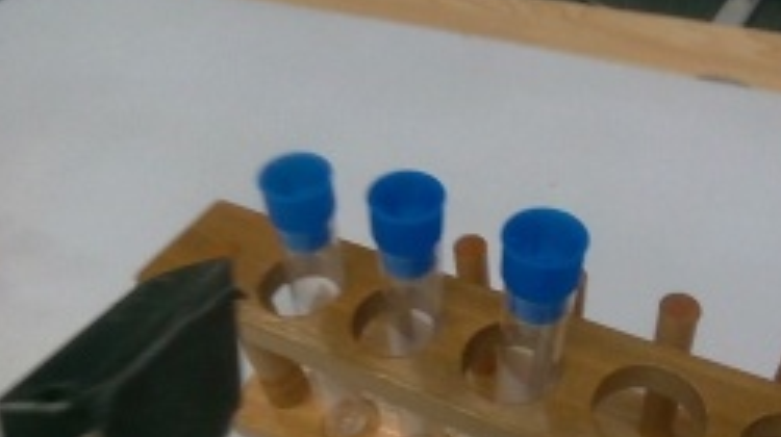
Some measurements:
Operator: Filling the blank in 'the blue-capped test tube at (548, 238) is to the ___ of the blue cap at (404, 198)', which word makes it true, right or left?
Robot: Right.
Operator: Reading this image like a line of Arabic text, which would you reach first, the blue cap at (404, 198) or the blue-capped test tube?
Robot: The blue-capped test tube.
